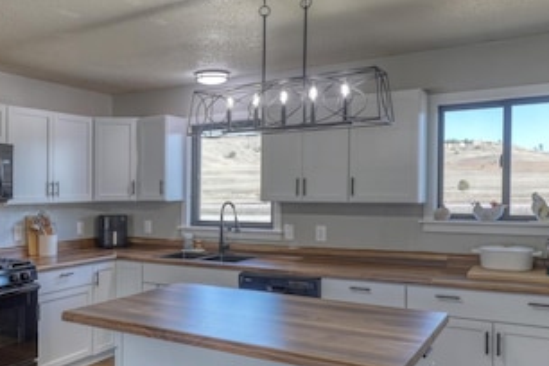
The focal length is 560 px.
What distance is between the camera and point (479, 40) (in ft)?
12.9

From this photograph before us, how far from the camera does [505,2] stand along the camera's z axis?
3201mm

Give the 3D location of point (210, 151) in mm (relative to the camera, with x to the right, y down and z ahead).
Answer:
(-608, -287, 5119)

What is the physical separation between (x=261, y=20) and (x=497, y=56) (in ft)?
5.55

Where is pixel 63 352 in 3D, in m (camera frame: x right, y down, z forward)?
(-1.60, 1.29, 3.96)

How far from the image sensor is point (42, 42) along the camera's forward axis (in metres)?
3.47

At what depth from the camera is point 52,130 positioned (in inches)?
170

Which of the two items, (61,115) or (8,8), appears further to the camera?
(61,115)

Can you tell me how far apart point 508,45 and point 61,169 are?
3.36 meters

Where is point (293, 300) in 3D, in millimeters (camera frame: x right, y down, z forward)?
(76, 566, 2703)

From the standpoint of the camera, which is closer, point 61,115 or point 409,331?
point 409,331

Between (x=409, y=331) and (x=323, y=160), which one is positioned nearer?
(x=409, y=331)

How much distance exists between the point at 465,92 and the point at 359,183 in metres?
0.92

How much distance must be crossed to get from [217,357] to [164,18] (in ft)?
6.32

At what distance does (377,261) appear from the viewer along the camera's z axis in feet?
14.0

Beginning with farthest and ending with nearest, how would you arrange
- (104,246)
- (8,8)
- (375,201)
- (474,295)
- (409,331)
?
1. (104,246)
2. (375,201)
3. (474,295)
4. (8,8)
5. (409,331)

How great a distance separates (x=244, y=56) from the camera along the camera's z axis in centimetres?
412

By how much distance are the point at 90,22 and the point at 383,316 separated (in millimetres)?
2237

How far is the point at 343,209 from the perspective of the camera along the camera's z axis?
4.43 metres

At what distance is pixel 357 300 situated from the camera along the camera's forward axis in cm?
370

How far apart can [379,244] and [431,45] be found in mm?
1434

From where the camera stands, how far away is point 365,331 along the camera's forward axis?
86.0 inches

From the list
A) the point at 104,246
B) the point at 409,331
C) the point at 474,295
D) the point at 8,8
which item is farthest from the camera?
the point at 104,246
